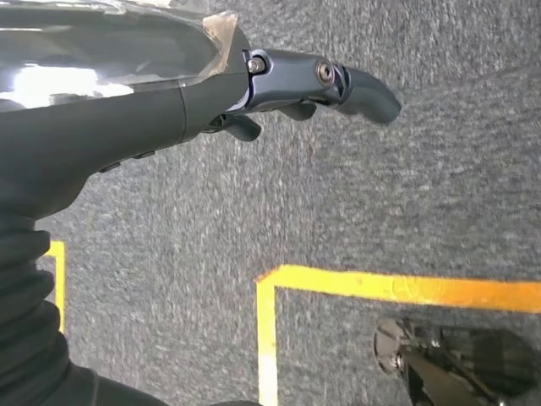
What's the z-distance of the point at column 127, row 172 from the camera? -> about 778 millimetres
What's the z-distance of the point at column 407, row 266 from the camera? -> about 473 millimetres
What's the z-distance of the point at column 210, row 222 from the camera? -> about 653 millimetres
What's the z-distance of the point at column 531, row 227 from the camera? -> about 402 millimetres
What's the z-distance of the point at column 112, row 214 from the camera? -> about 787 millimetres
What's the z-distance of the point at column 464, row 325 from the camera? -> about 430 millimetres
